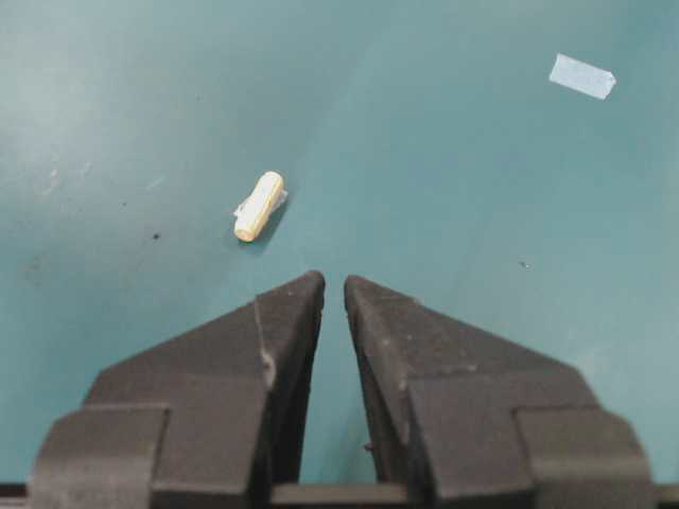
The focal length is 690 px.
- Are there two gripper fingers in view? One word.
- Yes
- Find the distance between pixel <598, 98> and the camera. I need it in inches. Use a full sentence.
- The distance from the camera to pixel <598, 98> comes out to 10.8 inches.
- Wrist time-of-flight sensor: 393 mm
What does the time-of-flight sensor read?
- 393 mm
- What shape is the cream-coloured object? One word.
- Cylindrical
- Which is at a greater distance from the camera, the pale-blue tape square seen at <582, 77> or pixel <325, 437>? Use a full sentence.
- For the pale-blue tape square seen at <582, 77> versus pixel <325, 437>, the deeper object is the pale-blue tape square seen at <582, 77>.
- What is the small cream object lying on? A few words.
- A teal surface
